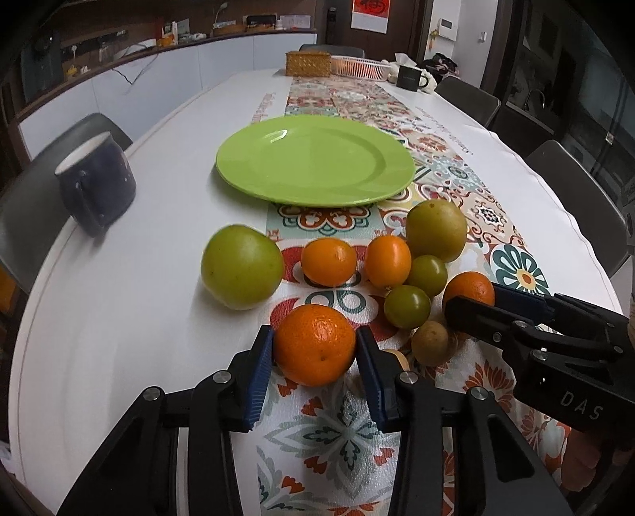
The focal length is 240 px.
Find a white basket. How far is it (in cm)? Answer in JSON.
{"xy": [342, 65], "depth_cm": 66.4}
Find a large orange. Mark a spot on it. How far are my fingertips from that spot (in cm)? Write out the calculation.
Where the fingertips would meet: at (314, 333), depth ≈ 13.1 cm
Large orange: at (314, 341), depth ≈ 10.2 cm
Ahead = object depth - fingertip depth = 10.2 - 13.1 = -2.9 cm
Right of the fingertips ≈ 0.0 cm
Down from the fingertips ≈ -0.4 cm
Distance = sqrt(ahead^2 + right^2 + down^2) = sqrt((-2.9)^2 + 0.0^2 + (-0.4)^2) = 2.9 cm
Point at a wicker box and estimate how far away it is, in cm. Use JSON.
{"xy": [314, 63], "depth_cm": 61.5}
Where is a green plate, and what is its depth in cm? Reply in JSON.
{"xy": [303, 160], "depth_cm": 24.8}
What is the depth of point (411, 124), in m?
0.382
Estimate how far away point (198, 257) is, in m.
0.171
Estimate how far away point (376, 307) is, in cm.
15.4
